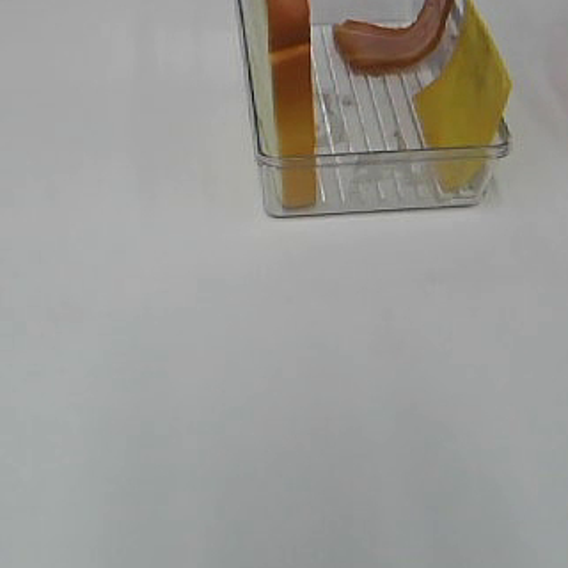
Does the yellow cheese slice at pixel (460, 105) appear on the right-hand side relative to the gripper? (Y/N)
Y.

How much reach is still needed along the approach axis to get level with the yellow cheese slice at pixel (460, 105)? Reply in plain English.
To be level with the yellow cheese slice at pixel (460, 105), the gripper must still advance 15.4 inches.

